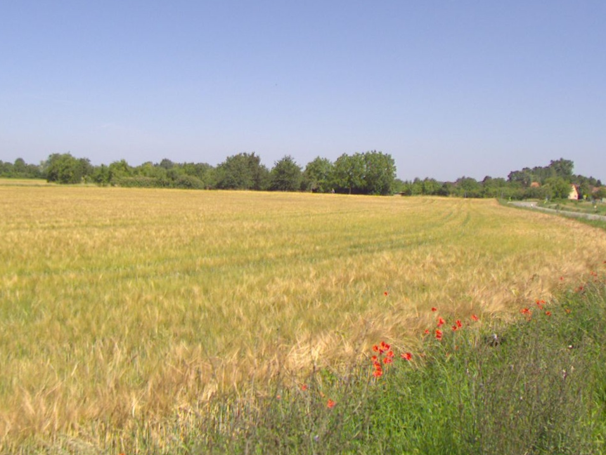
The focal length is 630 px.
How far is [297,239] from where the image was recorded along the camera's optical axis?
20.1m

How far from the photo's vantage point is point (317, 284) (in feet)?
35.0

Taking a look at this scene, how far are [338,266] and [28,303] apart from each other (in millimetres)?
6323

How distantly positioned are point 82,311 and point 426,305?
450 cm

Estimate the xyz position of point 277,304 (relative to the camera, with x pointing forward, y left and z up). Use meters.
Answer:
(9.15, 0.38, -1.06)

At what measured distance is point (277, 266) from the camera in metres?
13.2

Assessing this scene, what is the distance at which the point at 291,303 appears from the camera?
9.25m

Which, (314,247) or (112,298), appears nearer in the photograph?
(112,298)

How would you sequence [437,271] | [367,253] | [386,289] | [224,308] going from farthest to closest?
1. [367,253]
2. [437,271]
3. [386,289]
4. [224,308]

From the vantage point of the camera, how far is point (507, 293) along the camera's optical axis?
990cm

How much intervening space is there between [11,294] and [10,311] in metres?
1.92

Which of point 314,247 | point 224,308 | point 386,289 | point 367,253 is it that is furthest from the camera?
point 314,247

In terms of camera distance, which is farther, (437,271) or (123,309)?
(437,271)

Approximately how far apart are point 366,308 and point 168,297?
9.24 ft

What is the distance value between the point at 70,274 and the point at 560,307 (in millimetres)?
8382

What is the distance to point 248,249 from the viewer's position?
57.1 ft

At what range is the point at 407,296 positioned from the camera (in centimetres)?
972

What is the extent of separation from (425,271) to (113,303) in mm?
7060

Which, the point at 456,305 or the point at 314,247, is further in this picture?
the point at 314,247

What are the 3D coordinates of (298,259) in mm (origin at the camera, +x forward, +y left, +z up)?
(14919, 126, -720)

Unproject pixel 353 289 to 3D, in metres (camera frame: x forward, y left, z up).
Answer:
(10.81, -0.81, -1.00)

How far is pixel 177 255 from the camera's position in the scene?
50.7 ft

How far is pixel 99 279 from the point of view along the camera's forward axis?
38.0 ft
